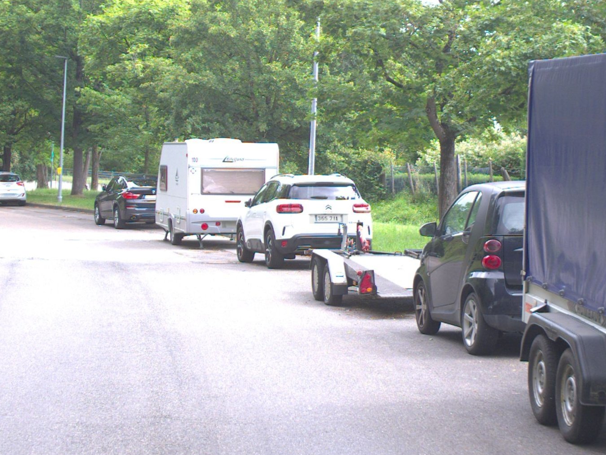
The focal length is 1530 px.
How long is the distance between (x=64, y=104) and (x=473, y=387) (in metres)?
58.3

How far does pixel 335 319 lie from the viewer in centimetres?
1738

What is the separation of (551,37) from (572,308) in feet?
44.0

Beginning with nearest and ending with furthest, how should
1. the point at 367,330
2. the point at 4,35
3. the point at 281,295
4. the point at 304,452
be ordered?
the point at 304,452, the point at 367,330, the point at 281,295, the point at 4,35

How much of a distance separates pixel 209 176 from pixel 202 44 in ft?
40.4

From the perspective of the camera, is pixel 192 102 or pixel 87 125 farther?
pixel 87 125

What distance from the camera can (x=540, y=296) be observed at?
36.2ft

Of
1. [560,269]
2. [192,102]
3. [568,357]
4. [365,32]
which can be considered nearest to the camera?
[568,357]

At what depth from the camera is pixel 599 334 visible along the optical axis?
9249 mm

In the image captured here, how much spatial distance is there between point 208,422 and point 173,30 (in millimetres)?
42754

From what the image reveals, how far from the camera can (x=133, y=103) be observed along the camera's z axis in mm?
56812

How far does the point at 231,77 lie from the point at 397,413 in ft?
114

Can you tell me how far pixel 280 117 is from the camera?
147 feet

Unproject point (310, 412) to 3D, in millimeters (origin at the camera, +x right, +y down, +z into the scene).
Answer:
(49, 1240, 10383)

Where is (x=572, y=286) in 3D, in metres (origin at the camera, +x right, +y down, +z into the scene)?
(1.77, 0.39, 10.13)

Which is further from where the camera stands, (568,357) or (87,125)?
(87,125)

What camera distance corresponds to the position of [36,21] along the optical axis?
207 feet

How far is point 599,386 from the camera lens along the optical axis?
28.8 ft

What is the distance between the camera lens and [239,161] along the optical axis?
115 ft

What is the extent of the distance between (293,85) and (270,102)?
5.75 ft

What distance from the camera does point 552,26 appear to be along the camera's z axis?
74.8ft

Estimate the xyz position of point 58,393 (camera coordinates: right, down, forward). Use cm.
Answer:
(-181, 122, 1134)

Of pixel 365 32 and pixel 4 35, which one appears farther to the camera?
pixel 4 35
